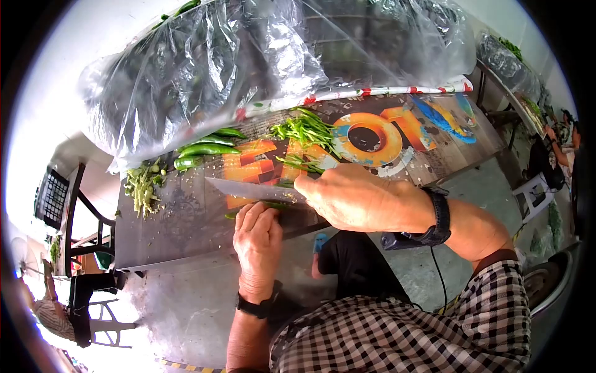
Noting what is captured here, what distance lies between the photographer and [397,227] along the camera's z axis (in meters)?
0.163

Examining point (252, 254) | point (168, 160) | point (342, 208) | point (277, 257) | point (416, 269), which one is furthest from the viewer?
point (416, 269)

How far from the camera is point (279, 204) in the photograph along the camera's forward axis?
0.300 m

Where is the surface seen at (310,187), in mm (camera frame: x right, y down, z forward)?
(14, -5, 203)

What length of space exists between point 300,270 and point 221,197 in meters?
0.727

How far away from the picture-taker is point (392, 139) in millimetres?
348

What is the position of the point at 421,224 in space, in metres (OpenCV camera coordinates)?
(0.121, 0.031, 0.155)

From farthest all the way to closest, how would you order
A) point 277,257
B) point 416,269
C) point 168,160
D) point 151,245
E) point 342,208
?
point 416,269 → point 168,160 → point 151,245 → point 277,257 → point 342,208

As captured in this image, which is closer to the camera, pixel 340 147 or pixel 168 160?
pixel 340 147

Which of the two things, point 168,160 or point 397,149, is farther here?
point 168,160

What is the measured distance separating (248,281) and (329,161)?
9.66 inches

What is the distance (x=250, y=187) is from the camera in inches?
9.35

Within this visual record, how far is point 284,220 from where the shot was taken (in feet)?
0.998

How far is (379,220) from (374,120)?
0.942 ft

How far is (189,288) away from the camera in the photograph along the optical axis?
966 mm

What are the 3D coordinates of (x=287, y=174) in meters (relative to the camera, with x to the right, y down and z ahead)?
(-0.017, -0.032, 0.340)

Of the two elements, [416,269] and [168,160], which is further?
[416,269]

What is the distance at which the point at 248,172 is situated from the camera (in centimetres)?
35.0

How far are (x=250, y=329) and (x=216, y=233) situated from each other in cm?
17.4

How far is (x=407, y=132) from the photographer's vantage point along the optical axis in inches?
13.80

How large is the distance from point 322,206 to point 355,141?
8.42 inches

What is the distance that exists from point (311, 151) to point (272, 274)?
227 millimetres

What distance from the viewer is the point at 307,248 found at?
1.004 m
